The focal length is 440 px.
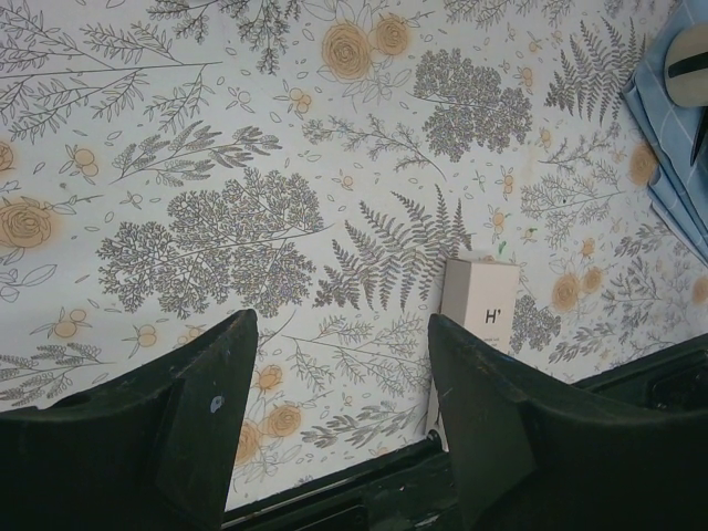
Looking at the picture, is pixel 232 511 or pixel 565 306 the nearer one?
pixel 232 511

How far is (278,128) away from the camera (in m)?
0.304

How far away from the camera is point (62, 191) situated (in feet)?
0.843

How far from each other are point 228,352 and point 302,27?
266 mm

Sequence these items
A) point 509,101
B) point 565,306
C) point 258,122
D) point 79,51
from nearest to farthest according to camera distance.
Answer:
1. point 79,51
2. point 258,122
3. point 509,101
4. point 565,306

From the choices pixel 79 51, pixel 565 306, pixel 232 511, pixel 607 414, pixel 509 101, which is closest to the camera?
pixel 607 414

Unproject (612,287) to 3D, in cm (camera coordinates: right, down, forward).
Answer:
(30.2, 2.0, 48.7)

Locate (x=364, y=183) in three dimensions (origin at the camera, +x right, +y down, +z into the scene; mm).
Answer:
(15, -67, 338)

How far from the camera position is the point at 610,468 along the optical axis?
0.050m

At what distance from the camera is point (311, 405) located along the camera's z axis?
1.147 feet

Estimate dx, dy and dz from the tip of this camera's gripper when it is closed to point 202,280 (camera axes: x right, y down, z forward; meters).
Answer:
(-0.097, -0.010, 0.150)

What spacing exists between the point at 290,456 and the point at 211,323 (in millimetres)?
130

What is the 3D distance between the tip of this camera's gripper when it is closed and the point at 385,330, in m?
0.224

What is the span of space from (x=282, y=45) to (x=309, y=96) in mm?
37

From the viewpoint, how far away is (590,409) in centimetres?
6.8

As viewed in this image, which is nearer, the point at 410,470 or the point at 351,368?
the point at 351,368

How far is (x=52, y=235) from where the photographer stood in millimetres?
258

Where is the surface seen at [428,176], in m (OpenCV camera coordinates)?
(0.070, -0.078, 0.362)

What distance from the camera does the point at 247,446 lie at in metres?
0.332

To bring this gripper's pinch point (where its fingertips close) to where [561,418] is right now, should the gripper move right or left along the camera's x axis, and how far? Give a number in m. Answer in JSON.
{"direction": "right", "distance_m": 0.032}

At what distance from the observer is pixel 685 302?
55.4 cm

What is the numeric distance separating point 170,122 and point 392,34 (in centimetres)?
17.8

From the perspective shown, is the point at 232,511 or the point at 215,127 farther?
the point at 232,511

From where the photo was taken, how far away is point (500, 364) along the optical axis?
96mm

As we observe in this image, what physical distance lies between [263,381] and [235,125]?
0.186 m

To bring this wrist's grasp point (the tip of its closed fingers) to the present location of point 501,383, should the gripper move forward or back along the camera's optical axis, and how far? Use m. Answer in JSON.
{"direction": "back", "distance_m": 0.065}

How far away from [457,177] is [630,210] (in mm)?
245
